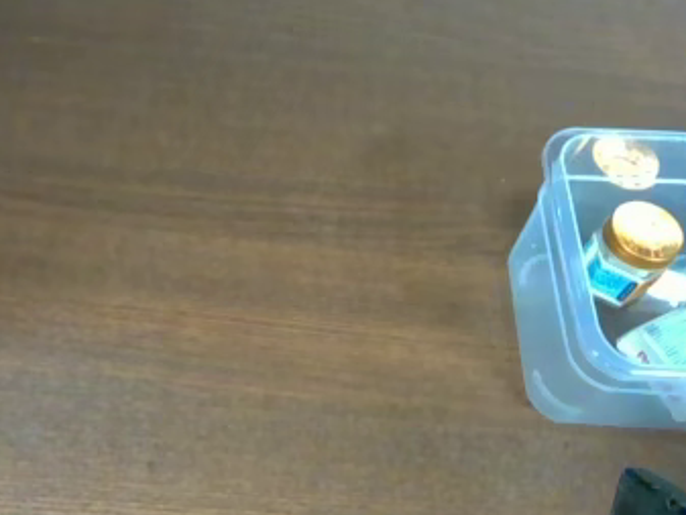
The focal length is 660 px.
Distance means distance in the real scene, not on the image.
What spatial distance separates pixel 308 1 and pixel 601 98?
0.233 metres

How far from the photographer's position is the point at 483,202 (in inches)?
17.25

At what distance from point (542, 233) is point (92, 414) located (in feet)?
0.837

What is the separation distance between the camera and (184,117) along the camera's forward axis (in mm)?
449

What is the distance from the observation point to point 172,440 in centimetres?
33.6

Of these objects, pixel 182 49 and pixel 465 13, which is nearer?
pixel 182 49

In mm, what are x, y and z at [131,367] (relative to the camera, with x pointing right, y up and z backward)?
(-116, -60, -354)

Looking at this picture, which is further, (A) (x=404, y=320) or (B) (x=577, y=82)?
(B) (x=577, y=82)

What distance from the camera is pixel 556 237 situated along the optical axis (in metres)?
0.313

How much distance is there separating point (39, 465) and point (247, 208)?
0.189m

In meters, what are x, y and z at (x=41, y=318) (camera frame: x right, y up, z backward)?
(-0.171, -0.035, -0.362)

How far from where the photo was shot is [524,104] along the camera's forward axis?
488 mm

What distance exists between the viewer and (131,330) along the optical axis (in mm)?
365

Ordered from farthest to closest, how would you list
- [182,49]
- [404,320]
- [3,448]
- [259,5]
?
[259,5]
[182,49]
[404,320]
[3,448]

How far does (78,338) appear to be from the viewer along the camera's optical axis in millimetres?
358

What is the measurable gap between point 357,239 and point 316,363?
8.6 cm

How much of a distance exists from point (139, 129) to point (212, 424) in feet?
0.691

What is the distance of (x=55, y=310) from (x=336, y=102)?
23.5 centimetres

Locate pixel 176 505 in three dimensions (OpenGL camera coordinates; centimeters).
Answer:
(-8.3, -12.4, -32.0)

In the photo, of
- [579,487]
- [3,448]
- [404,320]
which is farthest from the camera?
[404,320]

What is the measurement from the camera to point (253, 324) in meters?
0.375

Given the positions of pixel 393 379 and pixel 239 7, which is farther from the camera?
pixel 239 7

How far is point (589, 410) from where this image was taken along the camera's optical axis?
0.344 m
